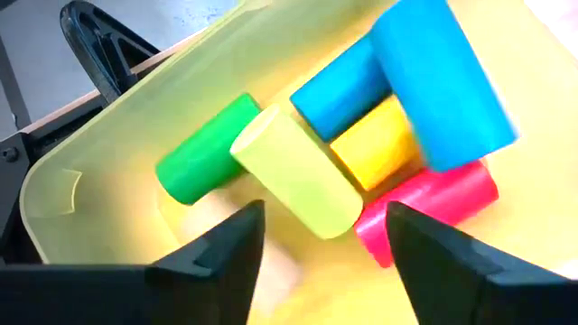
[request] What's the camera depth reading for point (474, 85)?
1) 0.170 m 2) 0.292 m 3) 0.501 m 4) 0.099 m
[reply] 4
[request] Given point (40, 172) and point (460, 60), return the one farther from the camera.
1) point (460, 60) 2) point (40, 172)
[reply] 2
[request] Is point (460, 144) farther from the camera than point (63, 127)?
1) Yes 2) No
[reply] 2
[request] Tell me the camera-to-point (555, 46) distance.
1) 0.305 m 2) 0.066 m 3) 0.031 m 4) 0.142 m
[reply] 4
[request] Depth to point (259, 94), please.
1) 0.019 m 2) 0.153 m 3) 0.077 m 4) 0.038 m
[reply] 2
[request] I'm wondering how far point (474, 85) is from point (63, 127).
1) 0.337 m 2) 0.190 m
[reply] 2
